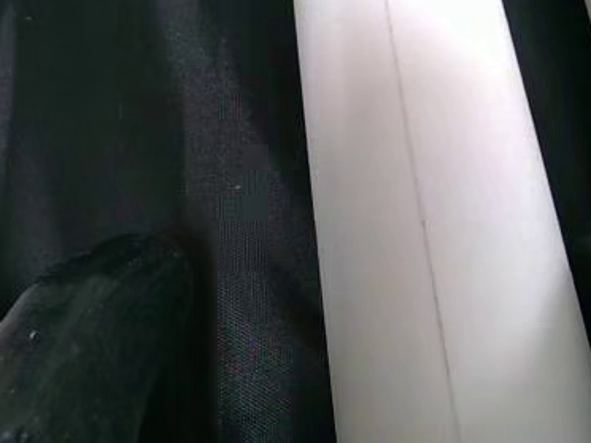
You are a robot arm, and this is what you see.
[request] Depth to the spot at pixel (73, 181), please.
[A] 0.052 m
[B] 0.115 m
[reply] [B]
[request] how far away is the spot at pixel (37, 337) from the camera in this shot
[A] 0.064 m
[B] 0.102 m
[reply] [A]
[request] The spot at pixel (278, 385) closer than 0.16 m to the lens?
[A] No
[B] Yes
[reply] [B]
[request] Find the depth of the spot at pixel (464, 337).
[A] 0.152 m
[B] 0.022 m
[C] 0.080 m
[D] 0.042 m
[reply] [C]
[request] From the camera, how far is the spot at pixel (515, 421)?
[A] 0.135 m
[B] 0.044 m
[C] 0.077 m
[reply] [C]
